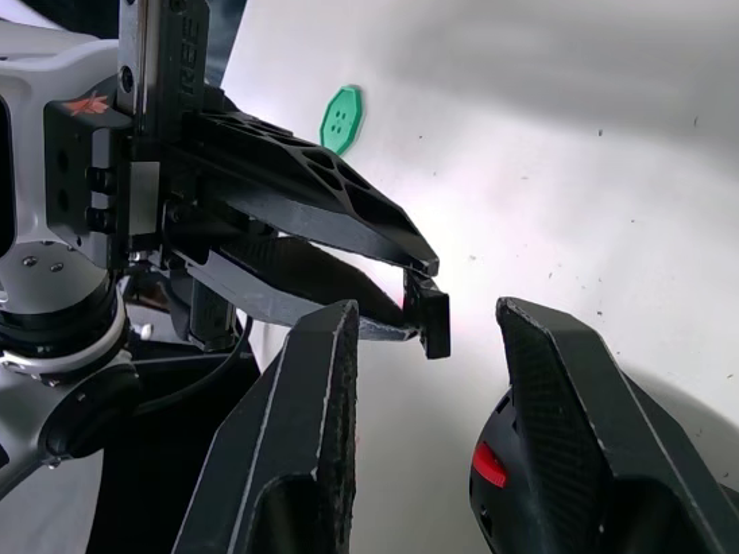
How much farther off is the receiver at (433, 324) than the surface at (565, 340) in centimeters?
Just about 3.7 centimeters.
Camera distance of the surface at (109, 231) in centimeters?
13.1 centimeters, roughly.
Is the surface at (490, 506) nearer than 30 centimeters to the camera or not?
yes
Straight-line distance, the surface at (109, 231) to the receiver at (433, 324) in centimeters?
Somewhere around 8.3 centimeters.
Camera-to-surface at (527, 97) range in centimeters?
Roughly 21.9 centimeters from the viewpoint.
